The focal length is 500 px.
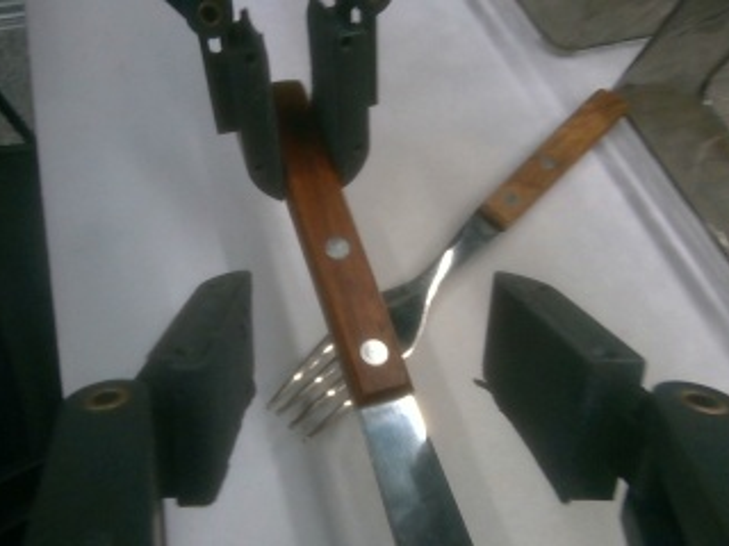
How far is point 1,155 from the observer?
29.8 centimetres

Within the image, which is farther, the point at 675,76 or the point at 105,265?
the point at 675,76

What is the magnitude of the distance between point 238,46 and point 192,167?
8.7 centimetres

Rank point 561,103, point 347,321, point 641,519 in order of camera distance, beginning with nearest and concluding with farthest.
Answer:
point 641,519
point 347,321
point 561,103

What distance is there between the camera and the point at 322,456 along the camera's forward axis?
0.149 metres

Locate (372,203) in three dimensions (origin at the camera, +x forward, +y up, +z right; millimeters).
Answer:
(193, 27, 3)

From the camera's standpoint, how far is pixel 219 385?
73 mm

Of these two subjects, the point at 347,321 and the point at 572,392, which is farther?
the point at 347,321

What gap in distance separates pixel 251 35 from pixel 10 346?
0.548ft

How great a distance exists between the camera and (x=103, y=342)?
15.2 centimetres

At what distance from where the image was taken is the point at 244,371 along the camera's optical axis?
0.088m

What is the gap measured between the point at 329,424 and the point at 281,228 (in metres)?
0.072

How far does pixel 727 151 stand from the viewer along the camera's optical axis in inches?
7.65

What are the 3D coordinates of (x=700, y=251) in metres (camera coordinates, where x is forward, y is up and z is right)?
(0.208, 0.009, 0.134)

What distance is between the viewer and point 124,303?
0.158 meters

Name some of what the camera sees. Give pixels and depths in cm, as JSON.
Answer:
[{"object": "fork", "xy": [513, 192], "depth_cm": 19.0}, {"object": "knife", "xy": [340, 260], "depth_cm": 11.7}]

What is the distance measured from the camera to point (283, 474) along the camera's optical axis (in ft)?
0.476

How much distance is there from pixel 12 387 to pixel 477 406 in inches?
6.88
